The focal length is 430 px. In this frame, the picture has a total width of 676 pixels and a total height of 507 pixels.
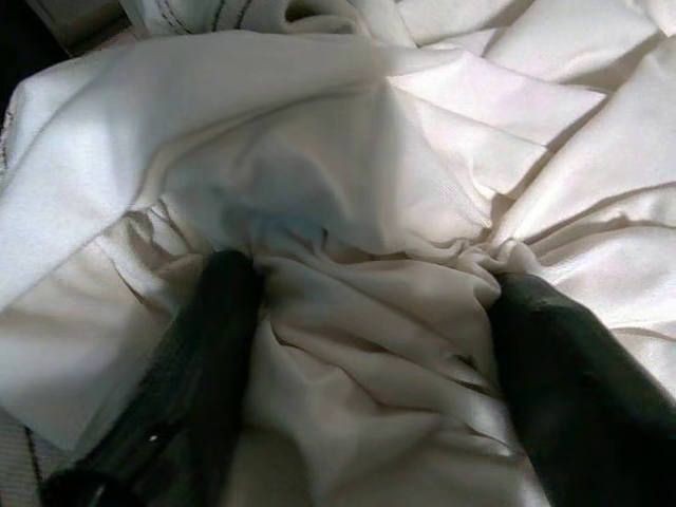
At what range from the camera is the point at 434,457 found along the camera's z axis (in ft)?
0.240

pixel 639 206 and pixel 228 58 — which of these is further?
pixel 639 206

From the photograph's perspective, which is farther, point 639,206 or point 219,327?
point 639,206

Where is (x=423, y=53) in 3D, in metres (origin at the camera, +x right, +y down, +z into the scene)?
(0.017, -0.041, 0.088)

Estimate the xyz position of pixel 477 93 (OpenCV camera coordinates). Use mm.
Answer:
(31, -35, 94)

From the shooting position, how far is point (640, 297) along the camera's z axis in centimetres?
9.5

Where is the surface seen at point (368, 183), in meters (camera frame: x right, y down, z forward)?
(0.005, -0.013, 0.082)

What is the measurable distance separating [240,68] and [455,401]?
0.239 ft

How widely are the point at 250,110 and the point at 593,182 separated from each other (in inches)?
3.09

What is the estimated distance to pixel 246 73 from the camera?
7.7 centimetres

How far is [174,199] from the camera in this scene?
0.089 meters

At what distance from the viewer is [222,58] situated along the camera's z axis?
0.077 meters

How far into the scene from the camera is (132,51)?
7.9 cm

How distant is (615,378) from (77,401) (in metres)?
0.092

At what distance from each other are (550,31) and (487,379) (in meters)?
0.082

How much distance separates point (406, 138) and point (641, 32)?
0.071 metres

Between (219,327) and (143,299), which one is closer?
(219,327)

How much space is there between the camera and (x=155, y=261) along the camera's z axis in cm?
9.4

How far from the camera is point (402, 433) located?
0.074 m

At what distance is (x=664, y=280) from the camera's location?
9.4 cm

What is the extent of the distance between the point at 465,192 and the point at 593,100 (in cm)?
4.0
